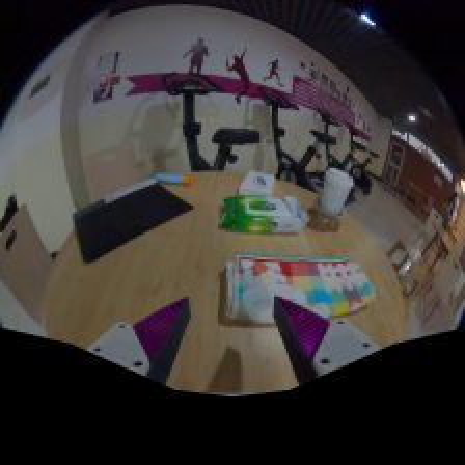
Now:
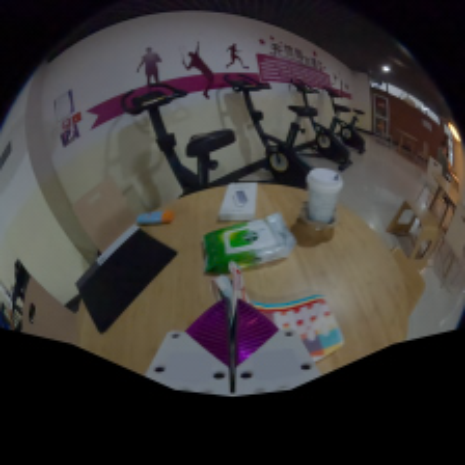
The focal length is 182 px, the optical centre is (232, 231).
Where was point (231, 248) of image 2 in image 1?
[250, 209]
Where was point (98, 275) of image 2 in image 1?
[102, 210]
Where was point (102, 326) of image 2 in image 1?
[90, 257]
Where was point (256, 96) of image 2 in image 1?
[283, 114]
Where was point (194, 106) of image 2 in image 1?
[223, 107]
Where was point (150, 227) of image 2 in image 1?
[168, 184]
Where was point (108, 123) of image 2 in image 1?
[142, 96]
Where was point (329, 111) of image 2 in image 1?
[345, 146]
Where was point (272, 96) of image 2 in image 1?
[297, 119]
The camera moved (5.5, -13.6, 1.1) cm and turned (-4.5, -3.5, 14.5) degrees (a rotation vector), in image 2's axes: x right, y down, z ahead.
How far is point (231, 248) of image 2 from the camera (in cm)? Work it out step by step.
Same point in image 1: (250, 209)
Lens distortion: small
Without the rotation = (250, 209) rotated by (4.5, 3.5, -14.5) degrees = (253, 189)
Shift in y = 189 - 248 = -59 px
Pixels from centre = 189 - 231 = -42 px
Depth = (focal length * move down - pixels from centre * move ahead) / shift = (182 * (-13.6) - (-42) * 1.1) / (-59) = (-2475.2 - (-46.2)) / (-59) = -2429 / (-59) = 41.2 cm
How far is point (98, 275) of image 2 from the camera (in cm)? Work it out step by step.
Same point in image 1: (102, 210)
Lens distortion: too large to triangulate
Depth by eye ~ 43.2 cm
